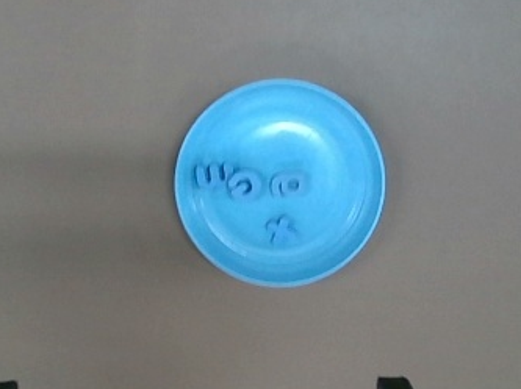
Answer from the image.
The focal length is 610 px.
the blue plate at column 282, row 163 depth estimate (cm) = 58.9
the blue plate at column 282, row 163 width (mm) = 197
